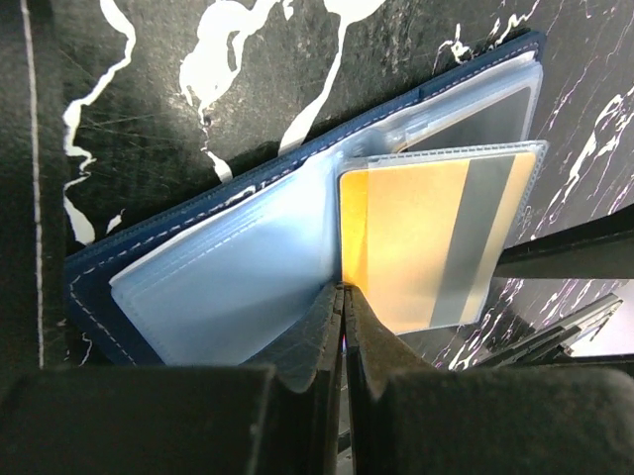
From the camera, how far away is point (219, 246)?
0.105 meters

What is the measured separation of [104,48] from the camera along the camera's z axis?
73 millimetres

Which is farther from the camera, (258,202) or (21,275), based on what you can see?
(258,202)

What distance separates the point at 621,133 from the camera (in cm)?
24.2

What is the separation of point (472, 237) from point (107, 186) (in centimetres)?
10.3

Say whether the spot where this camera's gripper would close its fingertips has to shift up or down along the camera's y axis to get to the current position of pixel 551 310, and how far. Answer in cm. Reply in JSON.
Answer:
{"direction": "down", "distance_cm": 5.2}

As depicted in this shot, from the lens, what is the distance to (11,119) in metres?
0.054

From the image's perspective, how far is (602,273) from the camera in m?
0.151

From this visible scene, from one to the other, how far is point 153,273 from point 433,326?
112mm

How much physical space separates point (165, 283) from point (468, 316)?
11.8 cm

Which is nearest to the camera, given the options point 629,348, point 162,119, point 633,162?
point 162,119

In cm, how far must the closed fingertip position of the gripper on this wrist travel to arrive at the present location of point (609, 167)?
22.6

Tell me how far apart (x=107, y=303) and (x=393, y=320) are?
99 millimetres

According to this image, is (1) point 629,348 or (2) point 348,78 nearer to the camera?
(2) point 348,78

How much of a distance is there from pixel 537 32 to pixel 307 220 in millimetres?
100

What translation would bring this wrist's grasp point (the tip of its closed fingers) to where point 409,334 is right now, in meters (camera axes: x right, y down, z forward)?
(0.040, 0.032, 0.073)

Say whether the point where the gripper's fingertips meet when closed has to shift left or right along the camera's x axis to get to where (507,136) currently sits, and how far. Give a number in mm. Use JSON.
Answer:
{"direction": "right", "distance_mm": 56}

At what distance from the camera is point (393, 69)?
11.2 cm

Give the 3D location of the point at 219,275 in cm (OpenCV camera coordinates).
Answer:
(-2.4, 1.0, 10.9)

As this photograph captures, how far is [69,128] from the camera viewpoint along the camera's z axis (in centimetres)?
7.7

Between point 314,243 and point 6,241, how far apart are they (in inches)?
2.97

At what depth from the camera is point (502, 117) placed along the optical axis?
0.134 meters

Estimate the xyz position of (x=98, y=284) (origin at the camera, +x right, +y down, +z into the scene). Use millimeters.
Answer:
(-46, 10, 93)

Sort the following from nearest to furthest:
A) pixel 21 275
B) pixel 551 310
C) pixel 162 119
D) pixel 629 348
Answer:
pixel 21 275 < pixel 162 119 < pixel 551 310 < pixel 629 348

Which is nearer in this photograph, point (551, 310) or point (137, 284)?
point (137, 284)

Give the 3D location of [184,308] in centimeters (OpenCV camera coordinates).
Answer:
(-3.2, 1.7, 10.8)

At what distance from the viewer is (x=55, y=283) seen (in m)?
0.068
